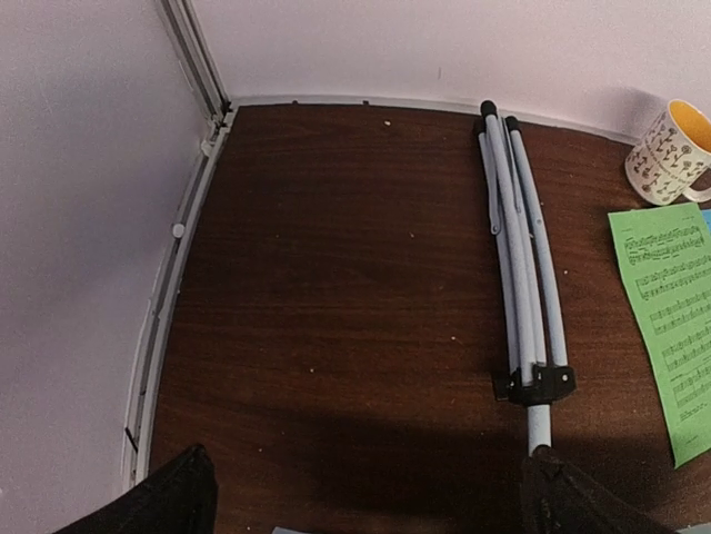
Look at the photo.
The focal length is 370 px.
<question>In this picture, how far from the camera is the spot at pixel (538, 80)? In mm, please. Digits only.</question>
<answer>401</answer>
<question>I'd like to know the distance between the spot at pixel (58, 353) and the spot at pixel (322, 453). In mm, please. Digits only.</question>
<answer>246</answer>
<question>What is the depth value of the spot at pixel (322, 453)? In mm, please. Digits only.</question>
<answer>296</answer>
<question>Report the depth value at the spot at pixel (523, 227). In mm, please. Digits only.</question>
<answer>336</answer>
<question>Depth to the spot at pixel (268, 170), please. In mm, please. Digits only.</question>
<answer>409</answer>
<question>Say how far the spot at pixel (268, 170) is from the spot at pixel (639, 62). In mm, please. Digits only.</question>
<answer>490</answer>
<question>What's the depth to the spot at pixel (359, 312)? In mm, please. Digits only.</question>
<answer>344</answer>
